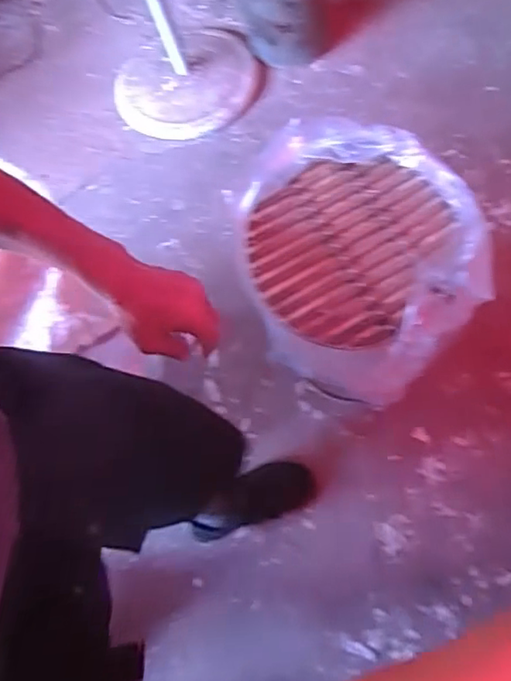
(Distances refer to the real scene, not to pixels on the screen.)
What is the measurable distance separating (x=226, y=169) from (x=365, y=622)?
3.482 ft

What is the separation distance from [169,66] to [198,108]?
0.641ft

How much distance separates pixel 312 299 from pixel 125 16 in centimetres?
139.2

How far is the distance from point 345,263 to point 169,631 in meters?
0.798

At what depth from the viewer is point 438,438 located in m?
1.242

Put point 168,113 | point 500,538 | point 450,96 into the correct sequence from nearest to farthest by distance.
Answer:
point 500,538 < point 450,96 < point 168,113

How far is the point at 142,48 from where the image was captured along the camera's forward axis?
5.358 ft

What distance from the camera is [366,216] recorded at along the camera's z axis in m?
0.930

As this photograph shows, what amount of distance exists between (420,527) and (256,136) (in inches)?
41.66

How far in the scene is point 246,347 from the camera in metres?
1.345

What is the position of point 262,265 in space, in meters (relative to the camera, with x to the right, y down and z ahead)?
(0.013, -0.134, 0.933)

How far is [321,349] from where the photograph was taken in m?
0.912

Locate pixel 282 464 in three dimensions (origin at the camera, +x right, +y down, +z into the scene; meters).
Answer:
(0.067, 0.235, 1.289)

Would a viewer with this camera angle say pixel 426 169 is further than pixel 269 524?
No

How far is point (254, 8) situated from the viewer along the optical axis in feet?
4.559

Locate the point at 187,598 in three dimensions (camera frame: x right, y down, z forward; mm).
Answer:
(-116, 464, 1288)

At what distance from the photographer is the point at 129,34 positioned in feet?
5.515

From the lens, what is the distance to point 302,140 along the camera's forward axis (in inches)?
37.55

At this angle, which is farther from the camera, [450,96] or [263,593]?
[450,96]

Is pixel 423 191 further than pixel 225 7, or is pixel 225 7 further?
pixel 225 7

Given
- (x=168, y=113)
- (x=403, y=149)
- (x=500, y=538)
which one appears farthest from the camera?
(x=168, y=113)

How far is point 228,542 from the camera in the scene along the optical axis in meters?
1.279

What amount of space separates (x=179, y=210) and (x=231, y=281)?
279 mm
